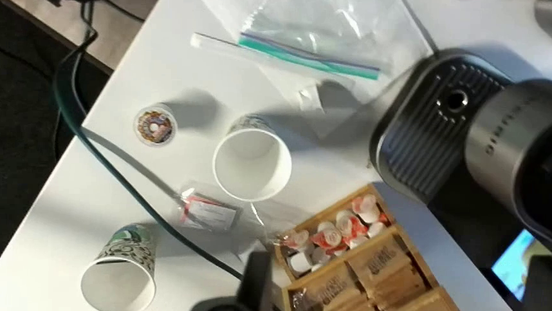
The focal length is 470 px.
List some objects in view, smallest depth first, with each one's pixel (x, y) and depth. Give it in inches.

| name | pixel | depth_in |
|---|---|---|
| brown sugar packet | [377, 263] | 22.2 |
| brown sugar packet | [322, 290] | 22.7 |
| paper cup | [251, 163] | 23.7 |
| coffee pod | [366, 207] | 26.5 |
| coffee pod | [300, 262] | 26.5 |

